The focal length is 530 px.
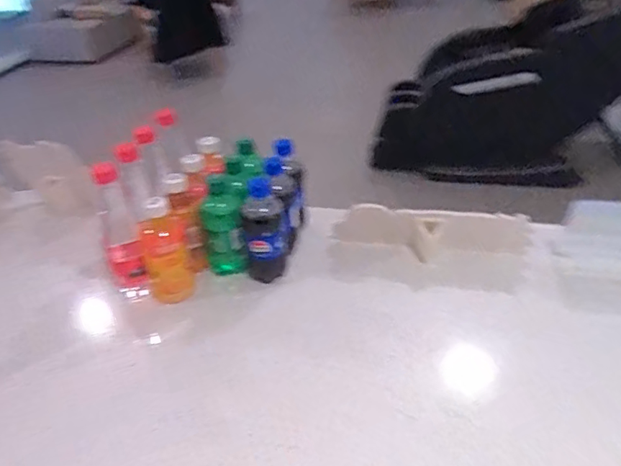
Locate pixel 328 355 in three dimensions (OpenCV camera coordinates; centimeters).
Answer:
(2.1, 15.4, 67.3)

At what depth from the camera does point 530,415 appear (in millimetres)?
598

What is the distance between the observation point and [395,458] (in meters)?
0.56

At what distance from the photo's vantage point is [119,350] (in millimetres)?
695

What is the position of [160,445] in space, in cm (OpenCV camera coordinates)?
(-16.6, 23.3, 57.1)

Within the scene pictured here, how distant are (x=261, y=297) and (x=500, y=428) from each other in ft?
1.15

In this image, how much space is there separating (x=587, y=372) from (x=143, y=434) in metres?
0.51

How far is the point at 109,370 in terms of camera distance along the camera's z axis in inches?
26.37

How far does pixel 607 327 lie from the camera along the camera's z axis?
706 mm

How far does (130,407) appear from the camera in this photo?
619 mm

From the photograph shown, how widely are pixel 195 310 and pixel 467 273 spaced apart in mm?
401

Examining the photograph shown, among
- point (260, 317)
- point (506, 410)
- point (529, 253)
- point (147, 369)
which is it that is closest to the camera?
point (506, 410)

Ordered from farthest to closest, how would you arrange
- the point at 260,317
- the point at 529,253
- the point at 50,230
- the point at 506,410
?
the point at 50,230
the point at 529,253
the point at 260,317
the point at 506,410

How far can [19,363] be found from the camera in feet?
2.24

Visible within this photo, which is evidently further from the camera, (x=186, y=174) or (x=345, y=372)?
(x=186, y=174)

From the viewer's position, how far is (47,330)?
0.74 metres

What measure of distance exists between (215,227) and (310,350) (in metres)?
0.22

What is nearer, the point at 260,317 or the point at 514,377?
the point at 514,377

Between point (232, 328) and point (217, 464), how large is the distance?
20.7 centimetres

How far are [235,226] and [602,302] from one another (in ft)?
1.67

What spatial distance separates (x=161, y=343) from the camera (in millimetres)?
702

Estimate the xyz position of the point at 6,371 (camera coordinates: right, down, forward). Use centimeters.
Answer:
(-40.3, 18.4, 67.2)
